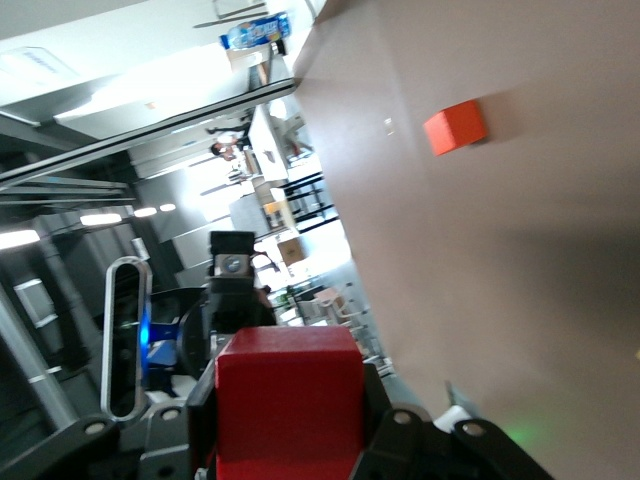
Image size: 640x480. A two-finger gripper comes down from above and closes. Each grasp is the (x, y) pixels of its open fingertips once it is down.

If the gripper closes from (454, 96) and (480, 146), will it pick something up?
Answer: Yes

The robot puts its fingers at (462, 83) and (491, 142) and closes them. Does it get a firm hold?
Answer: No

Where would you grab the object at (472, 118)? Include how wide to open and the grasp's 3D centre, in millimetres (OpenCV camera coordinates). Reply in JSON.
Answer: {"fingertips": [[449, 101], [468, 152]], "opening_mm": 71, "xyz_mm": [178, -149, 503]}

